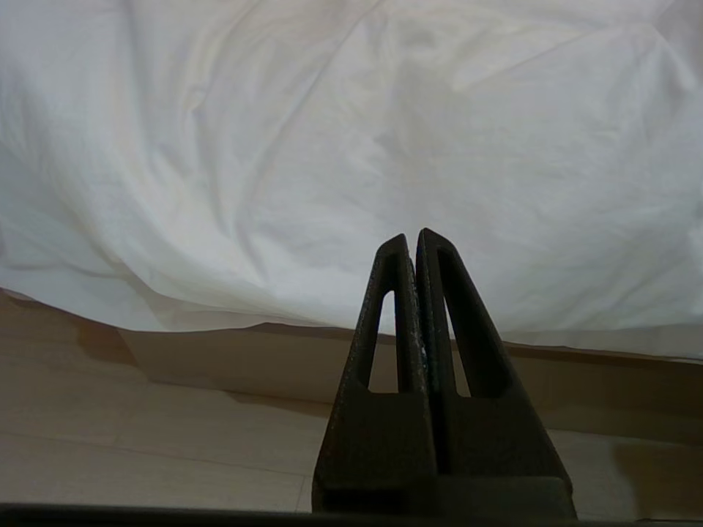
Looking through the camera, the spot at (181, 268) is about 366 mm away.
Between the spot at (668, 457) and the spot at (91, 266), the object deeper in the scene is the spot at (668, 457).
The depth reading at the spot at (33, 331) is 1006 mm.
